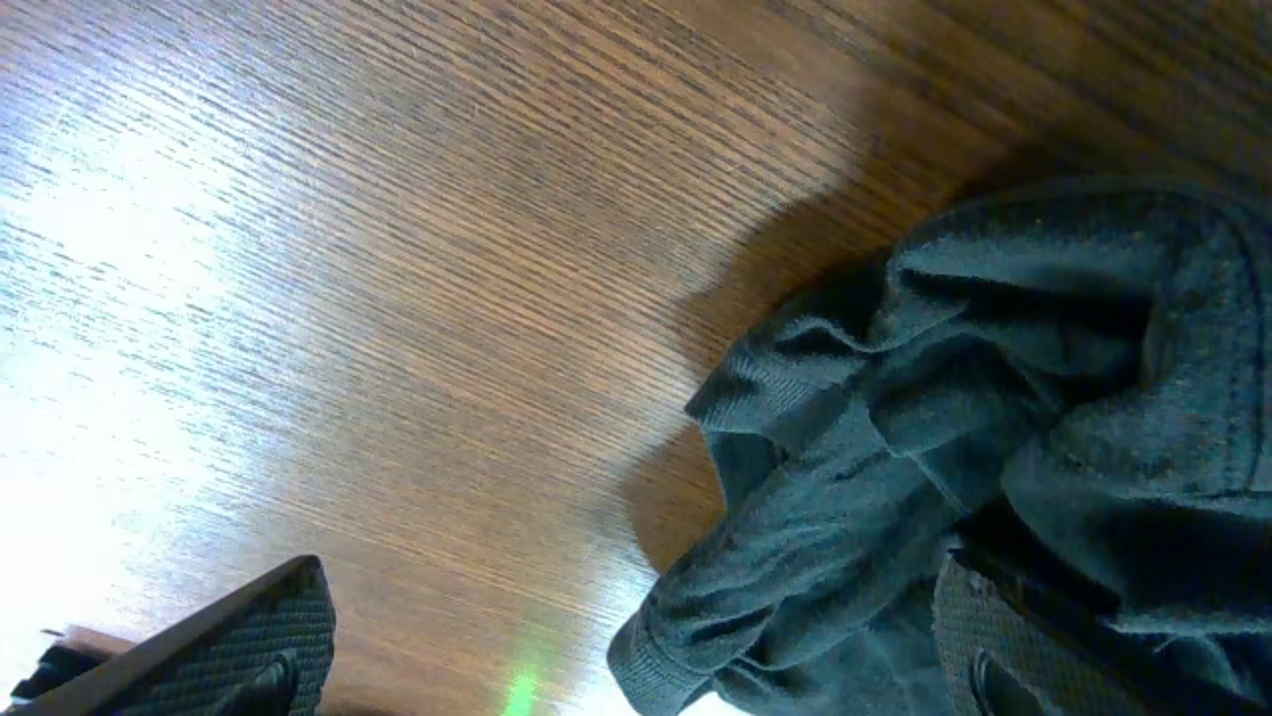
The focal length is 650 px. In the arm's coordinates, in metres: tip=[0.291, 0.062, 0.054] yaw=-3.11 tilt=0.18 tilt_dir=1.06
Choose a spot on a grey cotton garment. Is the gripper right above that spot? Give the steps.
Grey cotton garment: pixel (1026, 366)
Spot straight below the gripper: (662, 347)
Error right in the image ≈ 0.066 m
Error up in the image ≈ 0.018 m (measured in the arm's xy plane; from this camera angle, the point appears below the landing spot)
Image right, in the arm's axes = (cos(yaw), sin(yaw)) = (cos(-3.11), sin(-3.11)) = (-1.000, -0.032)
Image up, in the arm's axes = (-sin(yaw), cos(yaw)) = (0.032, -1.000)
Move = error right × image right + error up × image up = 0.066 × (-1.000, -0.032) + 0.018 × (0.032, -1.000) = (-0.065, -0.020) m
Target = tip + move = (0.291, 0.062) + (-0.065, -0.020) = (0.226, 0.042) m
Length of the move = √((-0.065)² + (-0.020)²) = 0.068 m
Lined up (within 0.02 m)? 0.068 ≥ 0.02, so no
